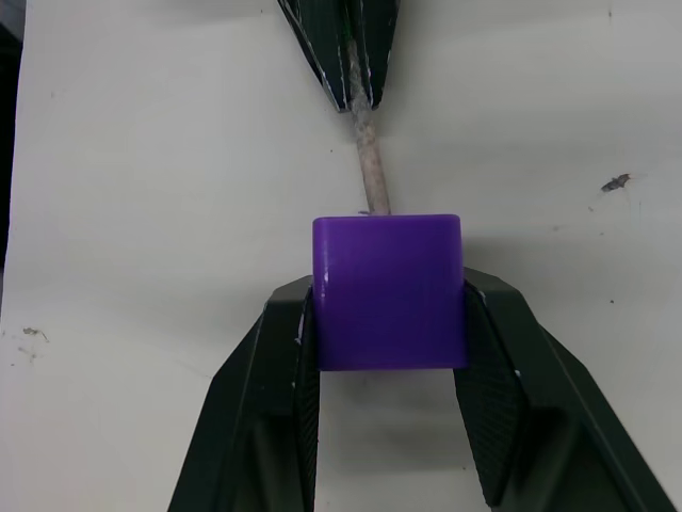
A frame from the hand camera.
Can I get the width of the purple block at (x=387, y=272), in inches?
About 1.1 inches, judging by the image.

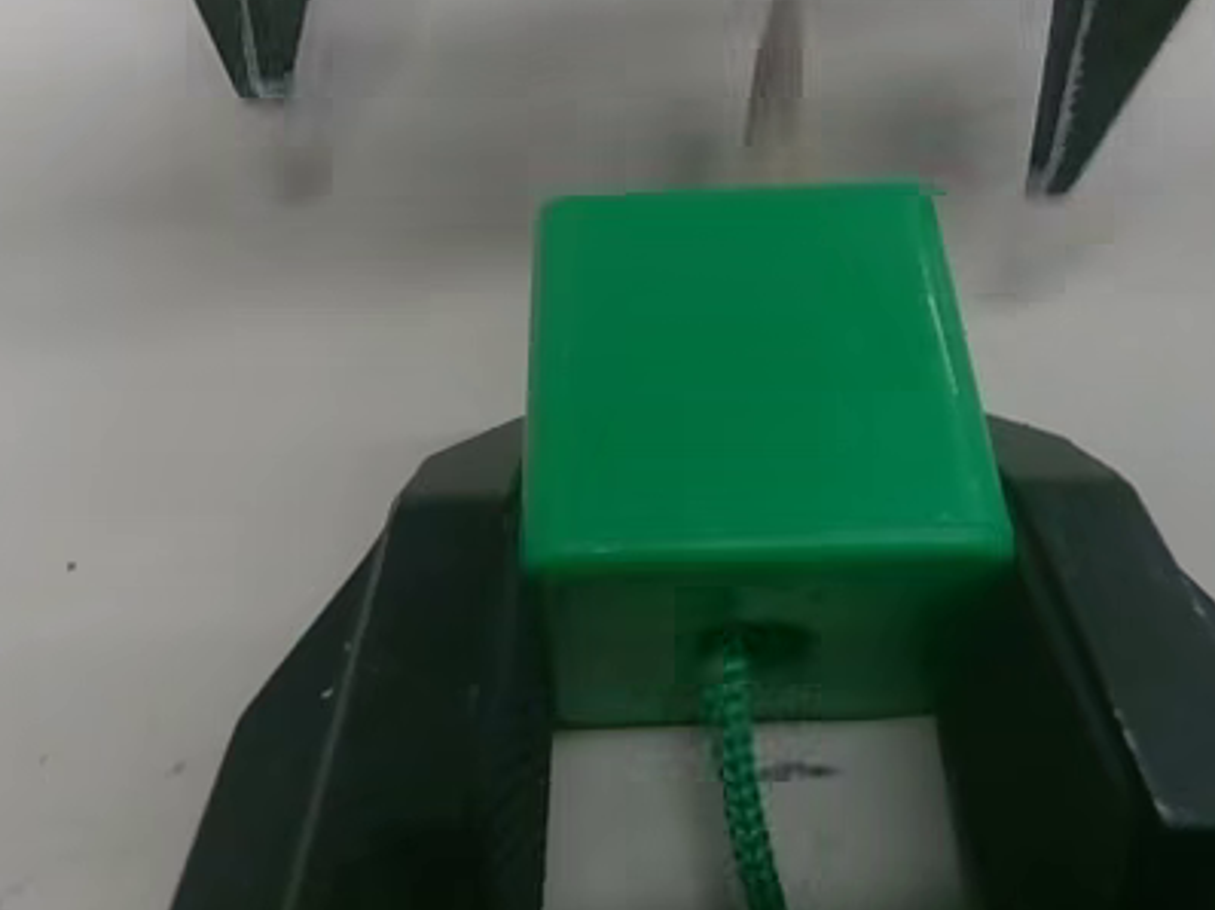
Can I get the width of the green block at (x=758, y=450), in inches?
About 1.1 inches, judging by the image.

